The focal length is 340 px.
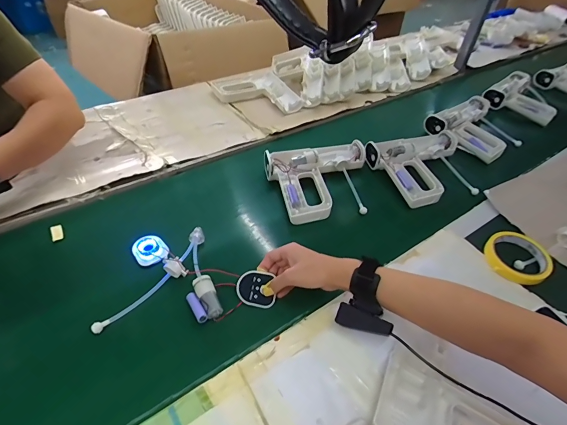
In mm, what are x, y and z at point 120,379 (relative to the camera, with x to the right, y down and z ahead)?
(-304, 311, 639)

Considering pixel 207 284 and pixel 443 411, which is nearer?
pixel 443 411

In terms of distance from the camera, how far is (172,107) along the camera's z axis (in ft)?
2.90

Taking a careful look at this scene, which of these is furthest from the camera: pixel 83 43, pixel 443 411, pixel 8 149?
pixel 83 43

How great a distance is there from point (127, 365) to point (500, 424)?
0.61 m

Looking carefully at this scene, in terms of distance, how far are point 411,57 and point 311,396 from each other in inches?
43.06

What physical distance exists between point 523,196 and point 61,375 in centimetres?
90.6

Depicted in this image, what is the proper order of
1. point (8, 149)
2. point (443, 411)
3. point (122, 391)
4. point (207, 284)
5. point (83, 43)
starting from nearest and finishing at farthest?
point (443, 411) → point (207, 284) → point (8, 149) → point (122, 391) → point (83, 43)

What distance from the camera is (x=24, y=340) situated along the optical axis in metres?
0.57

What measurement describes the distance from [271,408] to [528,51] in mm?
1508

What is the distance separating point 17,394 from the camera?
1.738 feet

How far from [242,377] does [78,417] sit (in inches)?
14.42

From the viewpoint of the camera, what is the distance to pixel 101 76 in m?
1.11

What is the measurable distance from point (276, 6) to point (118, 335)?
0.69 metres

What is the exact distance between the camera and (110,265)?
0.67 meters

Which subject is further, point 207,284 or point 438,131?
point 438,131

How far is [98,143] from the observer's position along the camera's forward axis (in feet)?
2.49

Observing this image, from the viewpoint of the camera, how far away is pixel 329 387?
0.41 meters

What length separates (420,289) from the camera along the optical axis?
0.39 metres

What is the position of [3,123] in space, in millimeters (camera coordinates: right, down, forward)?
(-543, -173, 664)

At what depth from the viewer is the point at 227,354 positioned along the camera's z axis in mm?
727

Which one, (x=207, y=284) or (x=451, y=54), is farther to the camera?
(x=451, y=54)

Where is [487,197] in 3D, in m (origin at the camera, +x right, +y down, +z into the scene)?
(0.384, -0.028, 0.645)
